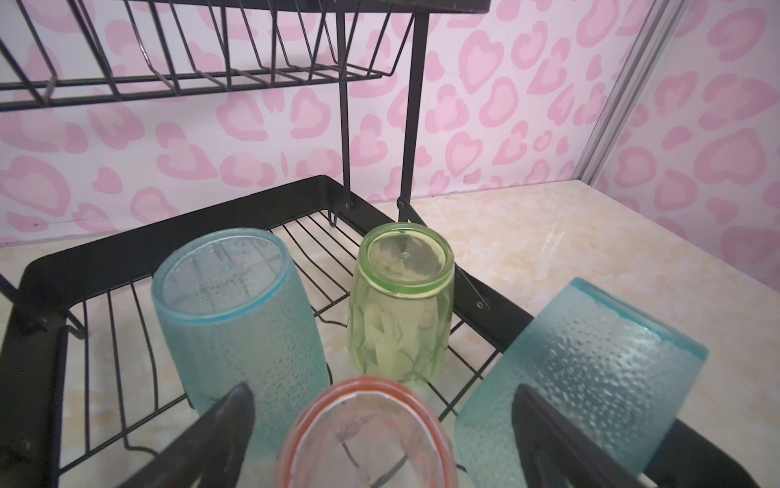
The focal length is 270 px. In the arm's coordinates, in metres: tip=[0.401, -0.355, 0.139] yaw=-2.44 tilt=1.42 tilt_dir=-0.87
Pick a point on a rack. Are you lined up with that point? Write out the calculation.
Rack: pixel (313, 212)
Going straight down, the gripper lands at: (378, 418)
Gap right in the image ≈ -0.091 m
Gap up in the image ≈ 0.286 m
Image right, in the arm's axes = (cos(yaw), sin(yaw)) = (cos(-2.44), sin(-2.44)) = (-0.764, -0.645)
Image up, in the arm's axes = (-sin(yaw), cos(yaw)) = (0.645, -0.764)
Move = gap right · image right + gap up · image up = -0.091 · (-0.764, -0.645) + 0.286 · (0.645, -0.764) = (0.254, -0.160) m
Goal = tip + move = (0.401, -0.355) + (0.254, -0.160) = (0.655, -0.515) m
Distance to move = √(0.254² + (-0.160)²) = 0.300 m
Lined up (within 0.02 m)? 0.300 ≥ 0.02, so no
